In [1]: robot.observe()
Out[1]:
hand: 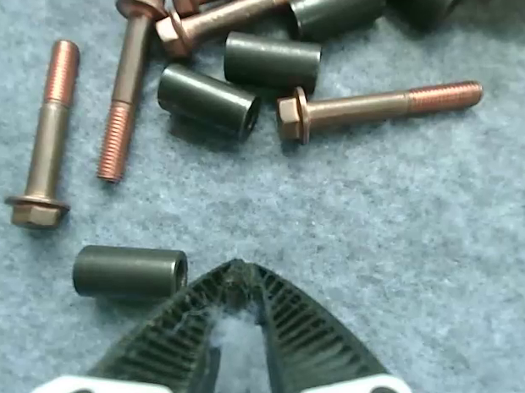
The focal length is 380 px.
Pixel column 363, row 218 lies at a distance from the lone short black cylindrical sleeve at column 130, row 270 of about 8 centimeters.
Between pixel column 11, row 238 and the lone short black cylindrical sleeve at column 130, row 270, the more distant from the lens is pixel column 11, row 238.
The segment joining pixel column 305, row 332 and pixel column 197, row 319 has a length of 3 centimeters.
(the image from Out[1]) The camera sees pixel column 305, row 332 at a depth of 9 centimeters.
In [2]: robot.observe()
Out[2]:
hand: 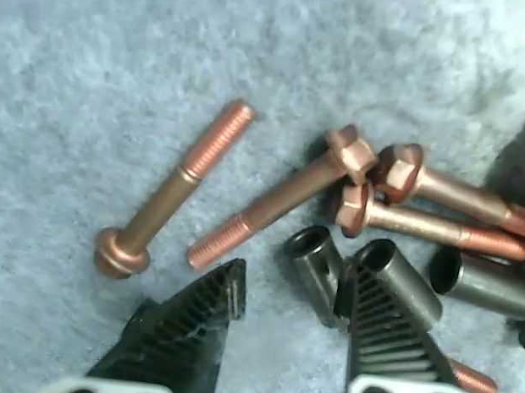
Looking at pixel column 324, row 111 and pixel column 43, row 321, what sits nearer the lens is pixel column 324, row 111.
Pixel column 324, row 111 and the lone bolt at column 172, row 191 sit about 6 centimeters from each other.
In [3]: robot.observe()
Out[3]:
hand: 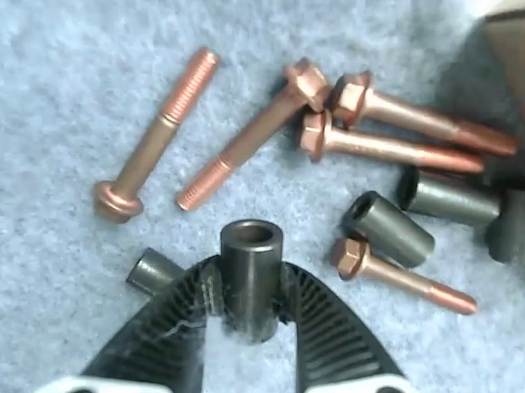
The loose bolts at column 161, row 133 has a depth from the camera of 14 centimeters.
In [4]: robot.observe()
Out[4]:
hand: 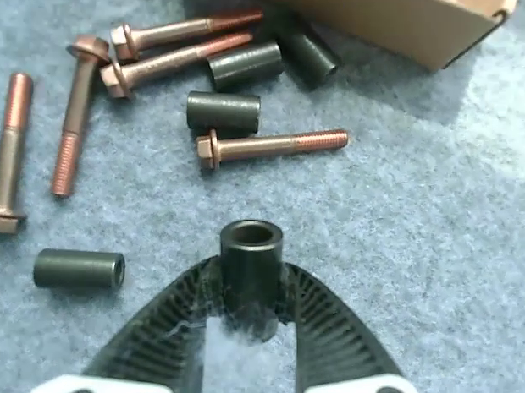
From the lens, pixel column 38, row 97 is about 19 centimeters away.
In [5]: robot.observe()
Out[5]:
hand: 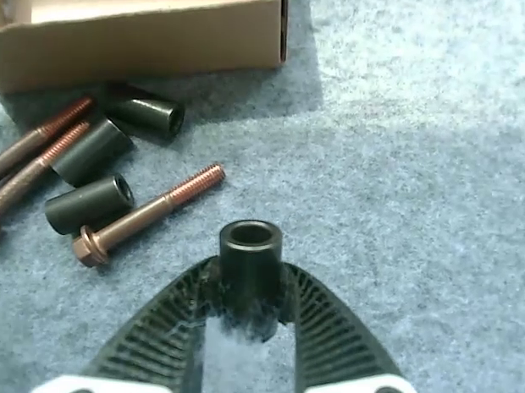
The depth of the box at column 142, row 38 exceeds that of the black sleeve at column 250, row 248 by 6 centimeters.
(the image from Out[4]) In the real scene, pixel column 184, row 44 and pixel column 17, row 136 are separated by 9 centimeters, point to point.
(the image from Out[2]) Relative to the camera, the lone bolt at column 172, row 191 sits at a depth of 13 centimeters.
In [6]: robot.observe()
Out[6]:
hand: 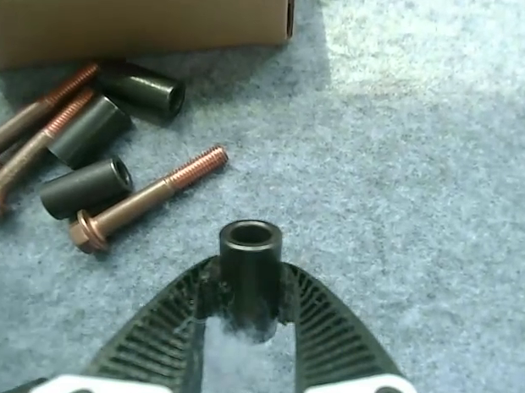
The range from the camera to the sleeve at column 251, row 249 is 11 centimeters.
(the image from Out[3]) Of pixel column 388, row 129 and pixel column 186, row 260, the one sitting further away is pixel column 186, row 260.
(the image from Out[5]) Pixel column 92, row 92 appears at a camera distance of 20 centimeters.
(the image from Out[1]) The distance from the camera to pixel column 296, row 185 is 14 centimeters.
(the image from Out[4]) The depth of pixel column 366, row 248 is 19 centimeters.
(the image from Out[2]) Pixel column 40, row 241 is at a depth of 14 centimeters.
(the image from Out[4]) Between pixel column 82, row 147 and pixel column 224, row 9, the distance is 10 centimeters.
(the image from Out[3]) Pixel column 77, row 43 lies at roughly 14 centimeters from the camera.
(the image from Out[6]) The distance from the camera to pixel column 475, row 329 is 16 centimeters.
